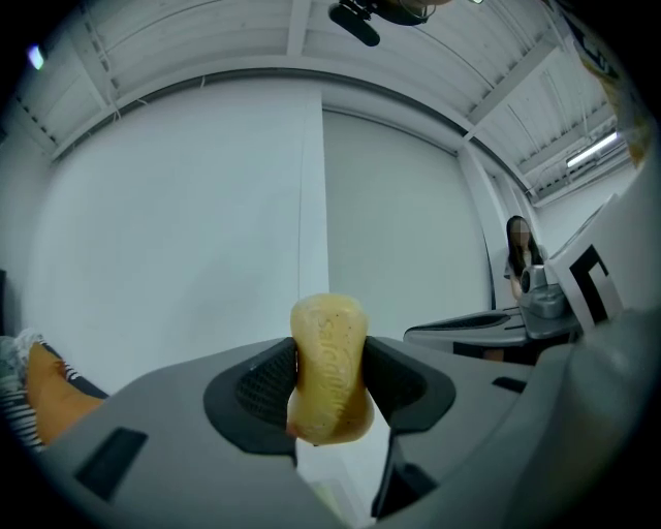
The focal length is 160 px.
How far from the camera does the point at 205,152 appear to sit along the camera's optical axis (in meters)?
0.528

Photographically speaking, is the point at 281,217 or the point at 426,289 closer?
the point at 281,217

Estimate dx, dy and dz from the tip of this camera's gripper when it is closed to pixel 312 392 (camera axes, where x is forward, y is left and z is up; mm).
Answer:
(-33, 19, -22)

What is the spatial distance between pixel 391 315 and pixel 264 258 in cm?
64.8

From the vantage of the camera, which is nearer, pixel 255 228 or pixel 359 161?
pixel 255 228

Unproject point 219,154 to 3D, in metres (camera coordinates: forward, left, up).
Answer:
(0.540, 0.510, 0.505)

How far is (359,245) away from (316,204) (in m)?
0.313

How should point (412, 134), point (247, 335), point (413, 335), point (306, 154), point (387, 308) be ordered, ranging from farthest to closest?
point (412, 134) → point (387, 308) → point (306, 154) → point (247, 335) → point (413, 335)

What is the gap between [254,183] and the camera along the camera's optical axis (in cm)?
54.1

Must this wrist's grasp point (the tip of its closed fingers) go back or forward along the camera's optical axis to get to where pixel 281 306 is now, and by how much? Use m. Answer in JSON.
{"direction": "forward", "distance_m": 0.355}

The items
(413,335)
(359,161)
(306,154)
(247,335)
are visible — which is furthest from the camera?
(359,161)

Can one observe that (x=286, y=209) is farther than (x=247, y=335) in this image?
Yes

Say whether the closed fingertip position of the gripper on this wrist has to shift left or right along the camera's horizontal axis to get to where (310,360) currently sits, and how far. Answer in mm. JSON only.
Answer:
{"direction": "left", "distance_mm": 19}

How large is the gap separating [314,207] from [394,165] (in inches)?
32.76

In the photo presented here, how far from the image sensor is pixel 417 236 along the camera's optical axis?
35.12 inches

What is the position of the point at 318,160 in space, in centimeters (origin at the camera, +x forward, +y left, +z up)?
(63.4, 5.3, 47.1)

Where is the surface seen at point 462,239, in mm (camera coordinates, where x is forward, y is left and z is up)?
(1038, -1070, 201)

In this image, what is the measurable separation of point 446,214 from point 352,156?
84.2 cm

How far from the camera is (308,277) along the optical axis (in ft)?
1.655

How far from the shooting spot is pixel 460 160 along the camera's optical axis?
1.343 metres

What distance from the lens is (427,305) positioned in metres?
0.813

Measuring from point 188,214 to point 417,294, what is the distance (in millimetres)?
1155

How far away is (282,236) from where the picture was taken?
1.697 ft

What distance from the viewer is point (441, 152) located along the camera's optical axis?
127.2 centimetres

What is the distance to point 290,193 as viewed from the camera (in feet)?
1.848

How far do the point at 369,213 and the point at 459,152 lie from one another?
1.783 meters

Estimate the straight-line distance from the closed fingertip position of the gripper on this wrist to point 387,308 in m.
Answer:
0.713
